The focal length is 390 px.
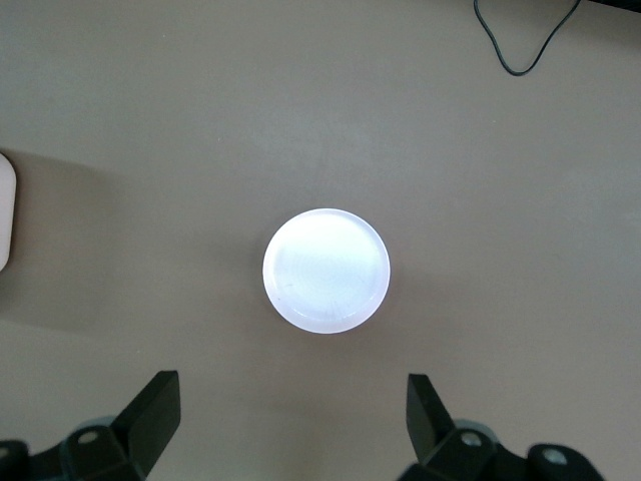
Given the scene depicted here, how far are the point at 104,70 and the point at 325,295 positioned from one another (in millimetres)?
452

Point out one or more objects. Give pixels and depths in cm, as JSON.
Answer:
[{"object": "pink plate", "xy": [326, 270], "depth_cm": 57.4}]

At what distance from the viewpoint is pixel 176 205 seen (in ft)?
1.870

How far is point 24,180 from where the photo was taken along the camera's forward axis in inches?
22.34

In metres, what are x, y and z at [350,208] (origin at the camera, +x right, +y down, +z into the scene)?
(0.039, -0.048, 0.567)

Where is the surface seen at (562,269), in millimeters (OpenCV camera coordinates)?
(357, 40, 574)

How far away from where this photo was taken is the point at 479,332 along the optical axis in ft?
1.927

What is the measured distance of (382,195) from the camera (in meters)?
0.564

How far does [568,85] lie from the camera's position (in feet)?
1.780

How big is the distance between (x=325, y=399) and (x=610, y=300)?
1.507 feet

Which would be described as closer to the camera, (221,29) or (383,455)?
(221,29)

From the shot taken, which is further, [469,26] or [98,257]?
[98,257]

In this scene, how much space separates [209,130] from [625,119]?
1.949 ft

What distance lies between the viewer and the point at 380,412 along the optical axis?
0.605 m

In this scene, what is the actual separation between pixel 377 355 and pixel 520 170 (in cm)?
34.5

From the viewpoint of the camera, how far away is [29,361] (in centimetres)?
60.1

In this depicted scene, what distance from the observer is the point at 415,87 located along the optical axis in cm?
54.6
